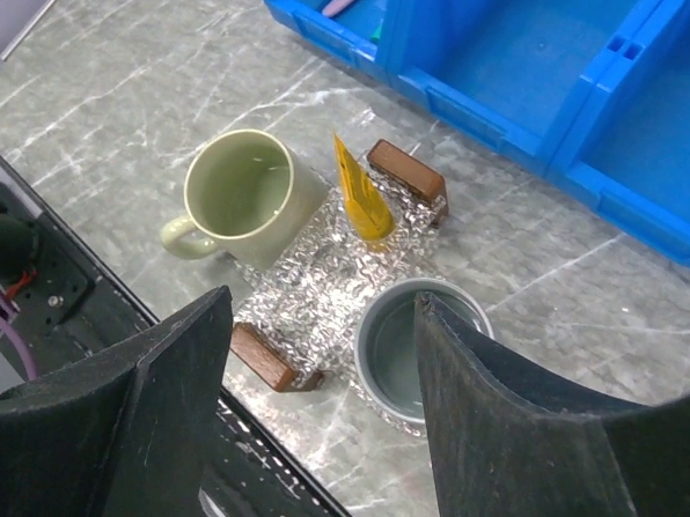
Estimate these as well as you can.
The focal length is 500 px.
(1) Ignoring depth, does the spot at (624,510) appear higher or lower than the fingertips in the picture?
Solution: lower
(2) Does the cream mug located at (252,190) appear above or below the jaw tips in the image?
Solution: above
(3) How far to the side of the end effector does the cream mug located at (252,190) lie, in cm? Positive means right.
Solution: -7.4
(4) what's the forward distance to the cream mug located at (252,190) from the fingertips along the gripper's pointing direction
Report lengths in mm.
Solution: 249
